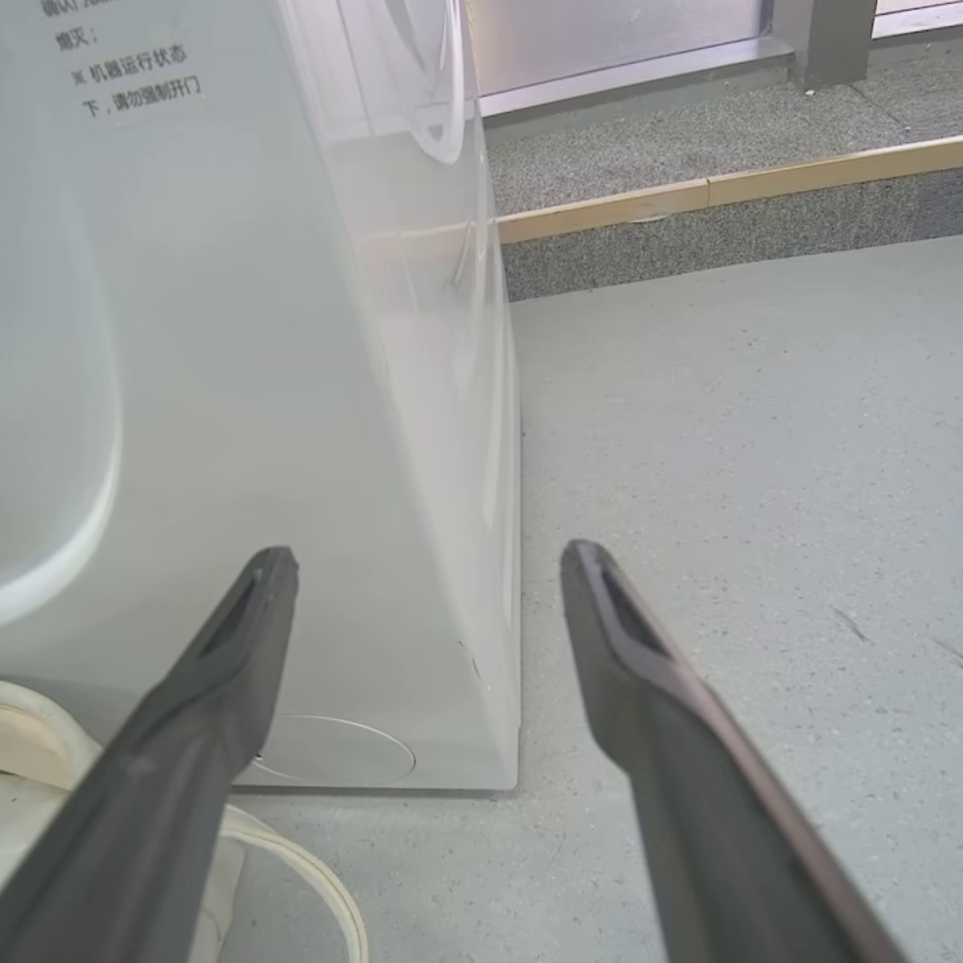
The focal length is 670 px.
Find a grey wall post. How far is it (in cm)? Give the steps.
Location: (809, 30)
Edges: (774, 34), (870, 34)
Size in the image = 870 − 774 = 96 px
True size ≈ 12.6 cm
Depth = focal length × true size / size in the image = 670 × 12.6 / 96 = 87.9 cm
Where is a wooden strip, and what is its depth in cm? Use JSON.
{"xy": [724, 187], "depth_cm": 79.5}
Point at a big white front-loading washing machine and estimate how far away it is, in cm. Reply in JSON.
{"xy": [142, 183], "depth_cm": 16.3}
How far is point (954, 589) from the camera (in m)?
0.498
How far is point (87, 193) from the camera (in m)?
0.166
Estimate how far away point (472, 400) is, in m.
0.360
